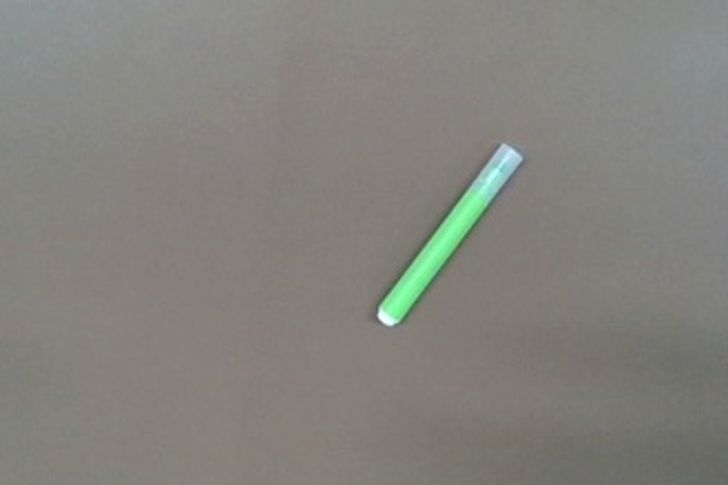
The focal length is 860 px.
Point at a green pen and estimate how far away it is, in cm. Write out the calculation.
Location: (452, 240)
Opposite edges: (383, 322), (514, 149)
Size in pixels = sqrt((514 - 383)^2 + (322 - 149)^2) = 217 px
Physical size ≈ 13.3 cm
Distance from the camera = focal length * physical size / size in pixels = 860 * 13.3 / 217 = 52.7 cm
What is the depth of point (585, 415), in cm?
54.5
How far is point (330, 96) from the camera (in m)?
0.524
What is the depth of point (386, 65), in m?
0.519
